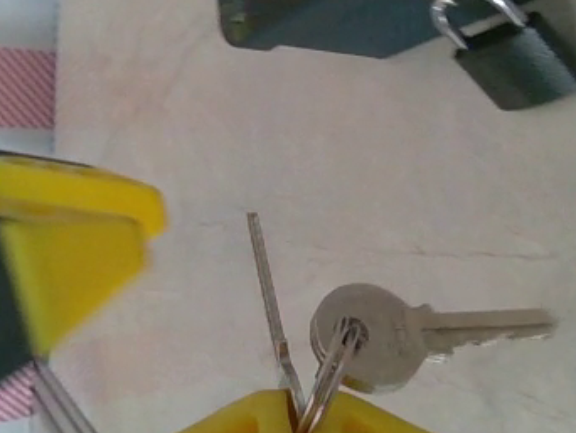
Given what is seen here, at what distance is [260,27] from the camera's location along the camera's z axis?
225 millimetres

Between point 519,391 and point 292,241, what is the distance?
0.14m

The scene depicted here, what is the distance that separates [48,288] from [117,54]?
416 millimetres

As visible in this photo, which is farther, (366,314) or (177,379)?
(177,379)

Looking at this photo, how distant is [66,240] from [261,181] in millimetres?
209

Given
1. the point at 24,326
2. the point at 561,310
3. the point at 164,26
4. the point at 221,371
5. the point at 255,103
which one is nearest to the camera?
the point at 24,326

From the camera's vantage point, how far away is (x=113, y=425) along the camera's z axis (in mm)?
574

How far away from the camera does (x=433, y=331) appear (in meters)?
0.11

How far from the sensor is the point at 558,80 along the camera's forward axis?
202mm

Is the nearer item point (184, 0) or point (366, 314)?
point (366, 314)

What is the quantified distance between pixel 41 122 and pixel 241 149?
44.6 cm

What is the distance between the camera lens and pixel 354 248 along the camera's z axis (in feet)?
1.00

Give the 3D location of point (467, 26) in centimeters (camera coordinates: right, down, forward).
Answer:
(5.7, -6.1, 20.7)

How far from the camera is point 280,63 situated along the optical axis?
34.5cm

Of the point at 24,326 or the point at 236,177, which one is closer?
the point at 24,326

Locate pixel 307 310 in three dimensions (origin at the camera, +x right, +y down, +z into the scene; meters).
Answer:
(0.010, 0.047, 0.336)

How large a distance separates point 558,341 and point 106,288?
0.15 m

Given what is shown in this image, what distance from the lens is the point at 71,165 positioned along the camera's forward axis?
0.24 meters

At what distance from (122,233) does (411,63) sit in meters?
0.15

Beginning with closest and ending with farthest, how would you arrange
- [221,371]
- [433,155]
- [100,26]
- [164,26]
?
1. [433,155]
2. [221,371]
3. [164,26]
4. [100,26]

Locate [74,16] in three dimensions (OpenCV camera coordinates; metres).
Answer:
(-0.206, -0.194, 0.630)

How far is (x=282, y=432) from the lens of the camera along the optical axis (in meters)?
0.08

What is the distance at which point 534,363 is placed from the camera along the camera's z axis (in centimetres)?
22.9
